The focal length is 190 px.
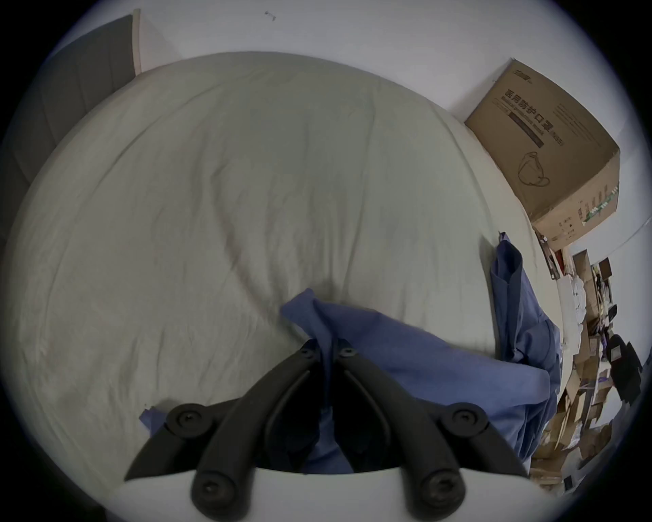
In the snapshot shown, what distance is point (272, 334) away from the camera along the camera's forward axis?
9.8 centimetres

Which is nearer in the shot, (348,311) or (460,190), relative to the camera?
(348,311)

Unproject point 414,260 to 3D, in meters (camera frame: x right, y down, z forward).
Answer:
(0.071, -0.001, 0.144)

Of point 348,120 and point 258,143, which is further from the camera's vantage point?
point 348,120

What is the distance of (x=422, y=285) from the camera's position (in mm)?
138

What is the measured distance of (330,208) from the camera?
0.141 m

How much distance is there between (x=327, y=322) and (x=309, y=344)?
0.054 ft

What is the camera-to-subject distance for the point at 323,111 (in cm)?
21.0

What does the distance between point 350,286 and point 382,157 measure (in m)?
0.159

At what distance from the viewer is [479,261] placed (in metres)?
0.175

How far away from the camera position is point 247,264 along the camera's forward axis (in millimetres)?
109

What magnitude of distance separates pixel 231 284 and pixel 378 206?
127 millimetres

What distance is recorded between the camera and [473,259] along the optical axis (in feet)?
0.565

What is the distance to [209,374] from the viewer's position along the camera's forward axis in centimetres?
8.0

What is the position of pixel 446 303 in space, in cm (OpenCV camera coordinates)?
(9.9, 3.5, 13.8)

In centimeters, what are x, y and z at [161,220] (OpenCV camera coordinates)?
(-11.7, -3.0, 10.2)

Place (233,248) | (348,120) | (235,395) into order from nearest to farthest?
(235,395) → (233,248) → (348,120)

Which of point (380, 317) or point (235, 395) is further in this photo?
point (380, 317)

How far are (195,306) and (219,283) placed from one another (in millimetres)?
20

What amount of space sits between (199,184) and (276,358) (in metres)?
0.135

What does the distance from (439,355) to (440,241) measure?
105 millimetres

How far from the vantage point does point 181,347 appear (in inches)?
3.15

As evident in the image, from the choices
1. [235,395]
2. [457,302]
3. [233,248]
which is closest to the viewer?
[235,395]
